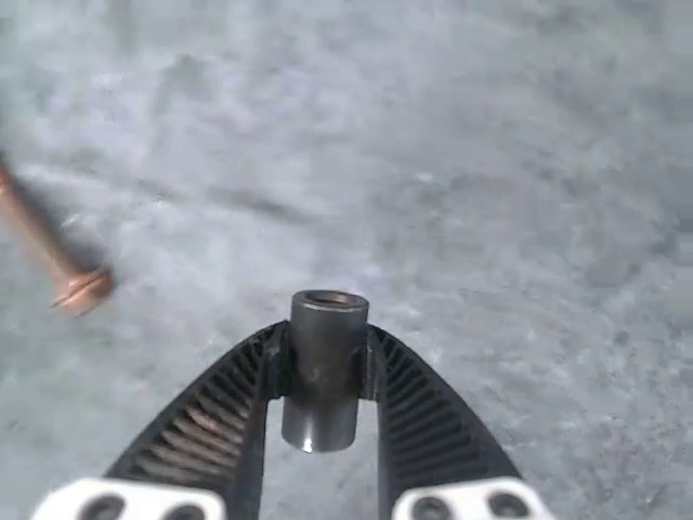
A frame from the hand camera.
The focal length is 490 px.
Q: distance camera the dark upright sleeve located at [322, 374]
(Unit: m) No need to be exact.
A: I'd say 0.12 m.
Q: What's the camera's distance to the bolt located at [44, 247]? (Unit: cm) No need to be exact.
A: It's 17 cm away.
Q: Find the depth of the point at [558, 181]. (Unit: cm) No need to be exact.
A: Its depth is about 16 cm.
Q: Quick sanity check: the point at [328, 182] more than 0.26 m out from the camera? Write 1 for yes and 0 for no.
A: 0
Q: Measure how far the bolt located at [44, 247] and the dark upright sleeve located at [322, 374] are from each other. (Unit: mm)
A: It comes to 120 mm.
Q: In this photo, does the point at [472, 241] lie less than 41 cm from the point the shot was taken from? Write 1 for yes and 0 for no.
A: 1
